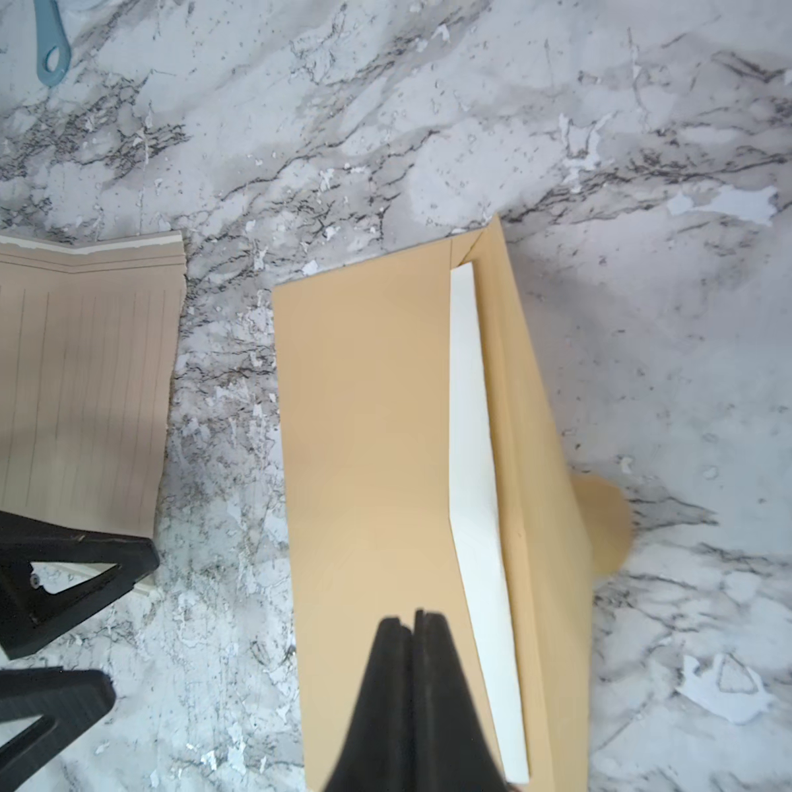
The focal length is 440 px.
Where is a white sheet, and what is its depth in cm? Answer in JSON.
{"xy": [476, 447], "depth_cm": 17.7}
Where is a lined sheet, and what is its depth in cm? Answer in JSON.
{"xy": [23, 385], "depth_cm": 28.0}
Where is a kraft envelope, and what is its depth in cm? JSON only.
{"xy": [367, 447], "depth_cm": 19.6}
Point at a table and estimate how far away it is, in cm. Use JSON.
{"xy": [723, 344], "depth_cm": 15.4}
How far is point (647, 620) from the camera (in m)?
0.157
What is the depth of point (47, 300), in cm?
28.4
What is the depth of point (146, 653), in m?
0.241
